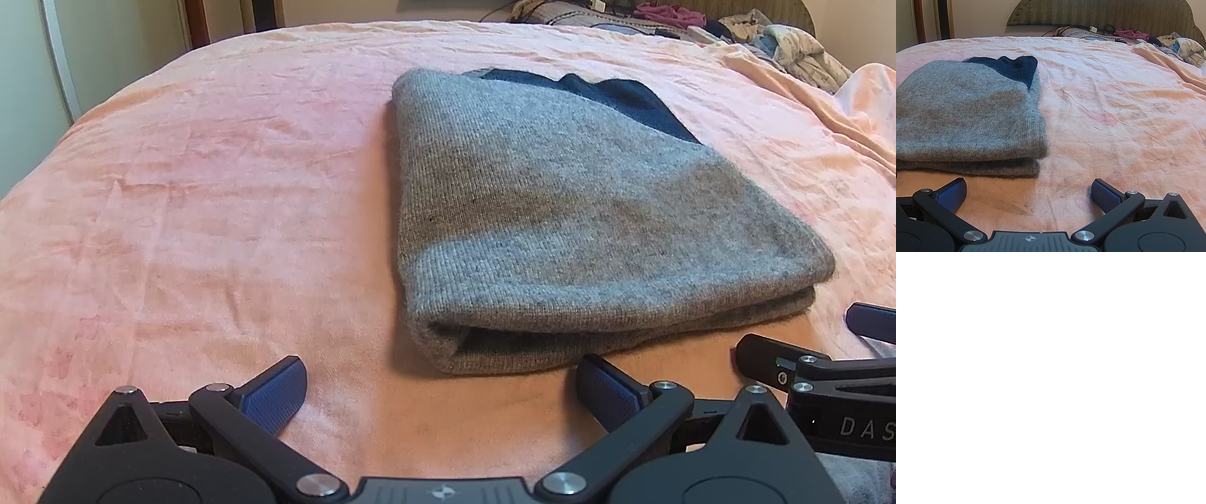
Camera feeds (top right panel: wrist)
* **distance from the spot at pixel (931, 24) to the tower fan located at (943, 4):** 353 millimetres.
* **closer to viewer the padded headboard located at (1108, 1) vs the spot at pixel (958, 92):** The spot at pixel (958, 92).
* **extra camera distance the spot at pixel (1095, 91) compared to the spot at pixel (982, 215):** 165 millimetres.
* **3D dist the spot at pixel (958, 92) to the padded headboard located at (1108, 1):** 1498 millimetres.
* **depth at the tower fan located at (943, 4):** 924 millimetres.
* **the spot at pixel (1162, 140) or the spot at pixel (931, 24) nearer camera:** The spot at pixel (1162, 140).
